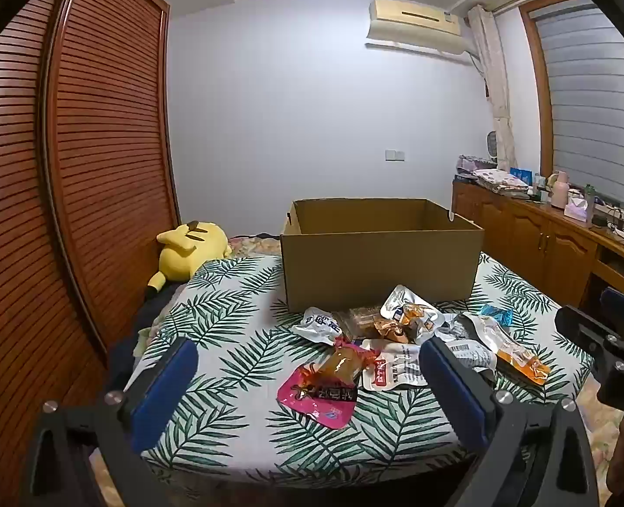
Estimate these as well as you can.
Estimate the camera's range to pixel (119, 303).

69.3 cm

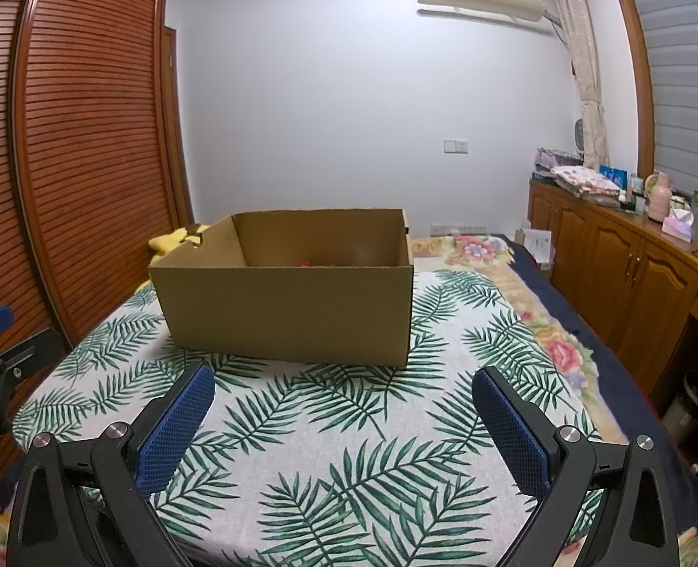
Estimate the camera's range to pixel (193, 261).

41.0 cm

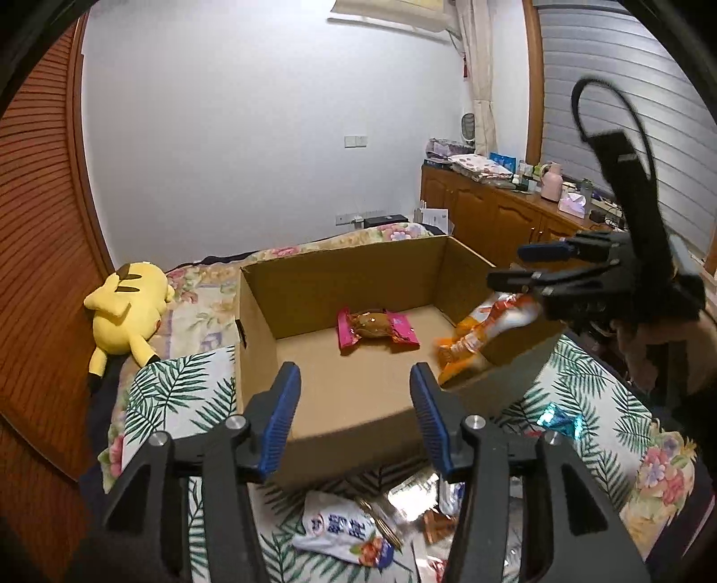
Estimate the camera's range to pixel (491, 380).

19.3 cm

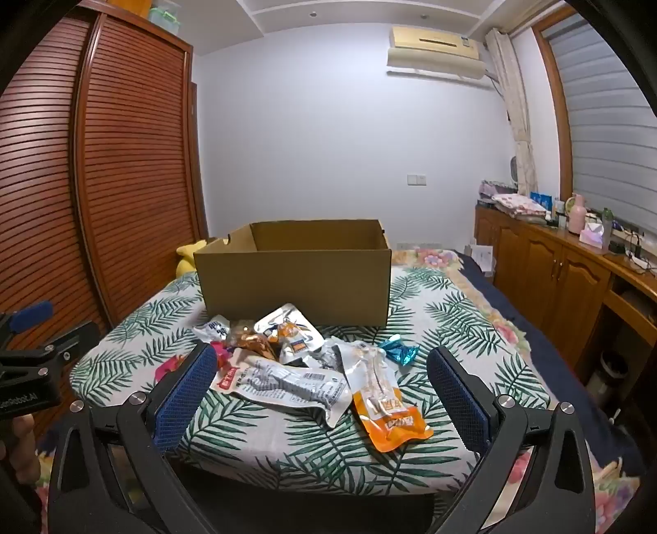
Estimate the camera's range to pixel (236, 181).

212.3 cm

